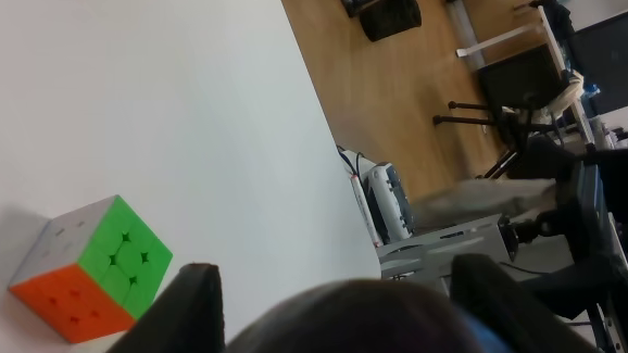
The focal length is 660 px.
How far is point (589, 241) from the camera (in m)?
1.065
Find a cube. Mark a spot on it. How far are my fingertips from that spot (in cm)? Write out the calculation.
Where the fingertips would meet: at (337, 308), depth ≈ 12.0 cm
Cube: at (92, 270), depth ≈ 34.9 cm
Ahead = object depth − fingertip depth = 34.9 − 12.0 = 22.9 cm
Right of the fingertips ≈ -12.1 cm
Down from the fingertips ≈ 3.3 cm
Distance = √(ahead² + right² + down²) = √(22.9² + (-12.1)² + 3.3²) = 26.1 cm
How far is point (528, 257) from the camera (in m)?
1.182
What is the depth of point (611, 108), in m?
4.806
